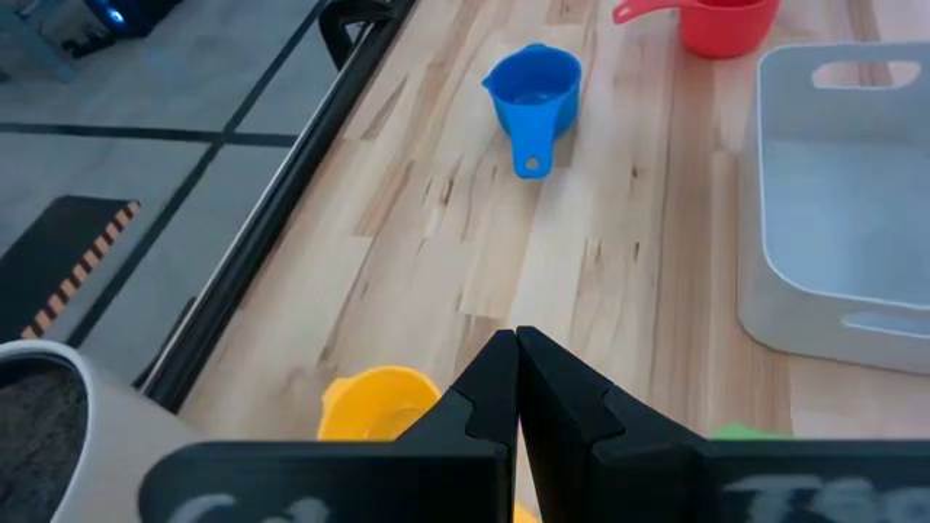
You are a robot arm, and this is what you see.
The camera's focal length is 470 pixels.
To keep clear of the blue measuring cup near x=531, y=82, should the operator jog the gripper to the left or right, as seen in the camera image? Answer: left
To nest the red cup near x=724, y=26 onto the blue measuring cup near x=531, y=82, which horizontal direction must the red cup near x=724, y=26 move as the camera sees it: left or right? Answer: left
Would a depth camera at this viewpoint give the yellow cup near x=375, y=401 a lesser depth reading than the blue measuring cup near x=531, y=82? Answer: yes
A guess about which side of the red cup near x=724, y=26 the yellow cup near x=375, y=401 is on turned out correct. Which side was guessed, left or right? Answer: left
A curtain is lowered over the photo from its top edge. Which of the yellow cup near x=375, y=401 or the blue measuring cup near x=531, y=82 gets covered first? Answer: the blue measuring cup
